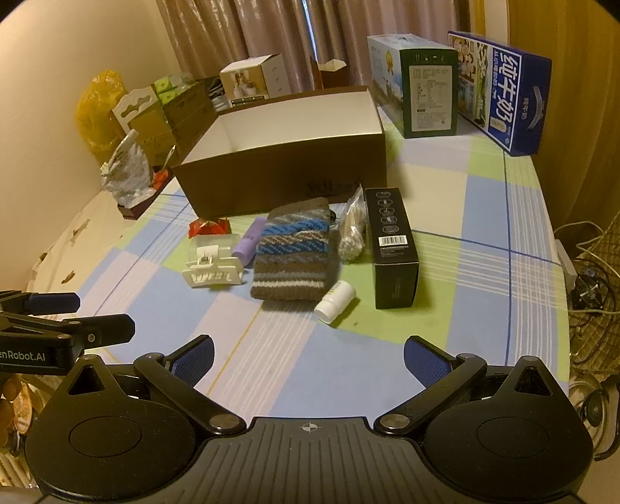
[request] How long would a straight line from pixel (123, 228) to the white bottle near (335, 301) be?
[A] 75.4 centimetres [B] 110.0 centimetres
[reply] B
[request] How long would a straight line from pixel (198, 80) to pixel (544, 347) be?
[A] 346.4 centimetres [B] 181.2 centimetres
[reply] B
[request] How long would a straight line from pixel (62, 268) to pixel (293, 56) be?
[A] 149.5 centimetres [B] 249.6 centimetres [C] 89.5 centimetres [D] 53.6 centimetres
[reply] A
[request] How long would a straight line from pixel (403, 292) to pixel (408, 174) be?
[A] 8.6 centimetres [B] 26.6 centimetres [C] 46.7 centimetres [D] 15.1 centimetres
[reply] B
